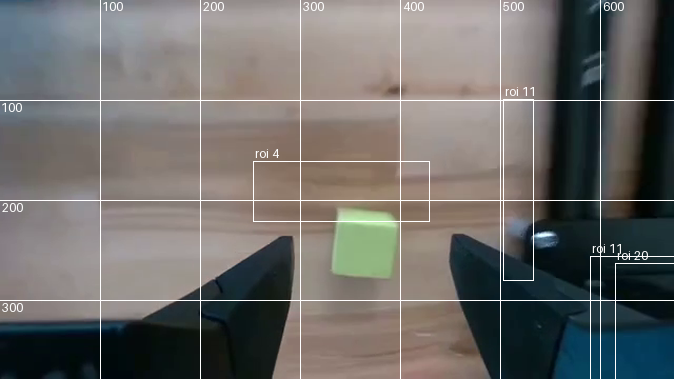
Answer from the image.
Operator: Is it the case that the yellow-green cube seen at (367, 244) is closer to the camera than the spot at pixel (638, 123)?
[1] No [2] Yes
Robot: 2
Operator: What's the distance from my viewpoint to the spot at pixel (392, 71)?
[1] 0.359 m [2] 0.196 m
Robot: 2
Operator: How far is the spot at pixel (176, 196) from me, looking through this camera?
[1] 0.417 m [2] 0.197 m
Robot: 2
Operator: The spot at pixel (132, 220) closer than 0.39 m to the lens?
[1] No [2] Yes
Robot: 2
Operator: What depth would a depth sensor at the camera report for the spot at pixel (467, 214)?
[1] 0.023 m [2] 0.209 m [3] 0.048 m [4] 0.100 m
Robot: 2
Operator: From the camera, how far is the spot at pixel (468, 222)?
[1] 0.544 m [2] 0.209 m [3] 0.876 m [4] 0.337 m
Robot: 2
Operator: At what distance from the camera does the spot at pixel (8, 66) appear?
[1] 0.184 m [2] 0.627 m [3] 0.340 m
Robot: 1
